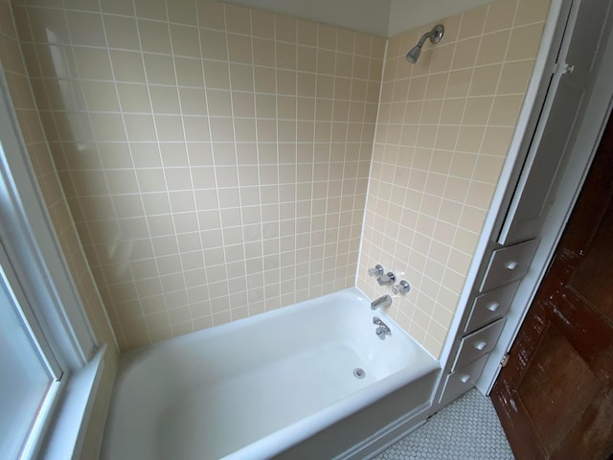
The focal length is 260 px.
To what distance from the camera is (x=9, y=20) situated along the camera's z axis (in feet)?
2.46

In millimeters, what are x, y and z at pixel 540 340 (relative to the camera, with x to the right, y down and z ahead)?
(1063, 502, 1173)

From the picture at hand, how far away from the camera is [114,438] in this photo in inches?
36.9

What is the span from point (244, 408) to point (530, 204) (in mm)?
1644

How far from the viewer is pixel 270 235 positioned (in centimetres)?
140

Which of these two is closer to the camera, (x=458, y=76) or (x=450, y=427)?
(x=458, y=76)

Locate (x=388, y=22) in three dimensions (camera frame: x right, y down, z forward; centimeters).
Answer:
(40, -100, 125)

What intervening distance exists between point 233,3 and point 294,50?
0.91ft

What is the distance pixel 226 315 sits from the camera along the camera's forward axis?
1.47 meters

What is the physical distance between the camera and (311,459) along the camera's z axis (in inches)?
41.0

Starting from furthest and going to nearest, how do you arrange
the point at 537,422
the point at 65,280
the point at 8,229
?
the point at 537,422 → the point at 65,280 → the point at 8,229

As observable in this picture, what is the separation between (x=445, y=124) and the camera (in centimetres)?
106

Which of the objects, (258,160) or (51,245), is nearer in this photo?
(51,245)

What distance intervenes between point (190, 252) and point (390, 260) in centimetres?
106

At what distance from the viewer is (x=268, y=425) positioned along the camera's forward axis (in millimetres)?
1341

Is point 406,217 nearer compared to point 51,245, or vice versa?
point 51,245

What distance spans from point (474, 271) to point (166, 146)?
1.34 m

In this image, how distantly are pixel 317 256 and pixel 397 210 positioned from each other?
0.54 meters

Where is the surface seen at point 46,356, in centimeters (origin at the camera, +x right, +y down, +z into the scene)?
(-83, 40, 83)

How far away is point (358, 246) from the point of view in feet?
5.61

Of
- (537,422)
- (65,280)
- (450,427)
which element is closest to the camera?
(65,280)

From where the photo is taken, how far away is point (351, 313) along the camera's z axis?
176cm

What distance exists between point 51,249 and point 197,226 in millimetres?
502
